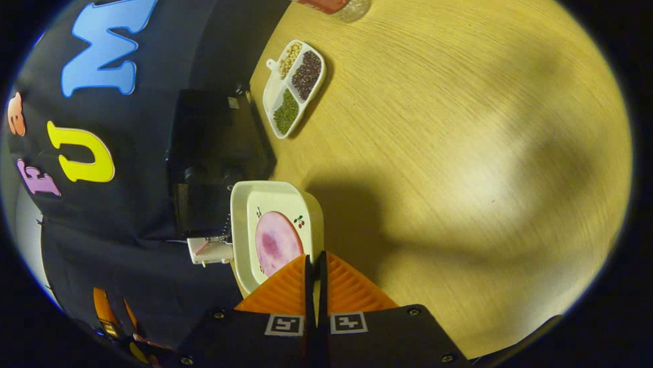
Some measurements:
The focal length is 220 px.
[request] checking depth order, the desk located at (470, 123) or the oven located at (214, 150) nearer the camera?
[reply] the desk
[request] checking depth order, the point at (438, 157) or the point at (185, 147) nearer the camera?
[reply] the point at (438, 157)
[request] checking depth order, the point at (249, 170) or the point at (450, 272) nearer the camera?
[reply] the point at (450, 272)
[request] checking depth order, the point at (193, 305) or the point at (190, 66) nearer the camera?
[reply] the point at (190, 66)
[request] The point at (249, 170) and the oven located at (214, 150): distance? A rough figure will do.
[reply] 76 mm
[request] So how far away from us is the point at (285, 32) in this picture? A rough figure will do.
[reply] 333 mm
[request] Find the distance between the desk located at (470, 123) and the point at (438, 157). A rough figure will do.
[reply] 41 mm
